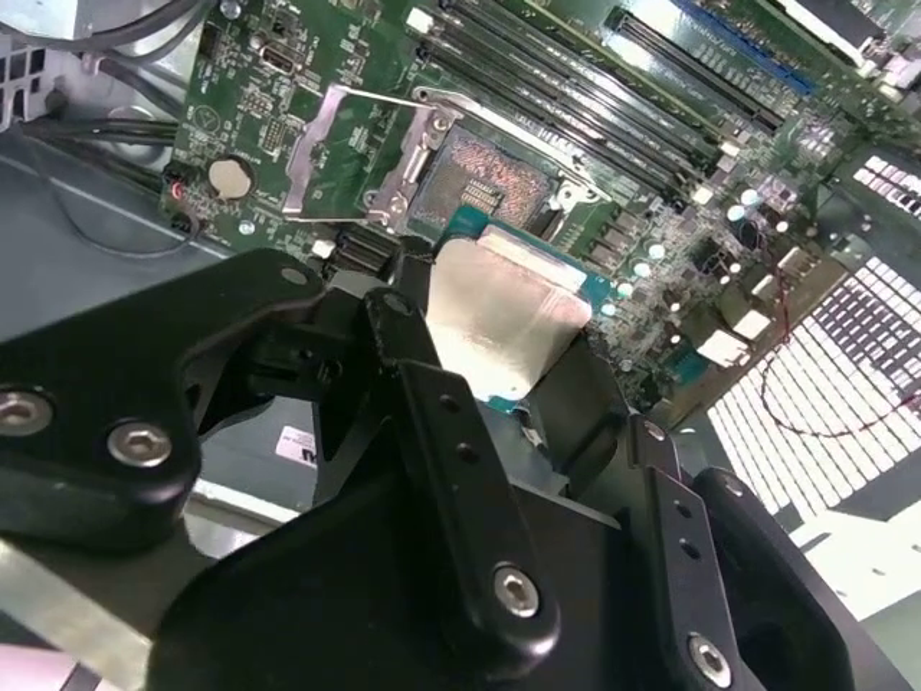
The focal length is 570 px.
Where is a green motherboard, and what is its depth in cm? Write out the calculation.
Location: (667, 143)
Endpoints: (164, 202), (823, 202)
Apparent span = 823 − 164 = 659 px
Real span ≈ 33.4 cm
Distance from the camera = focal length × real span / apparent span = 570 × 33.4 / 659 = 28.9 cm
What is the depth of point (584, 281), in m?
0.14
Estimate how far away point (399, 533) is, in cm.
7.1
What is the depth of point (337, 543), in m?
0.07
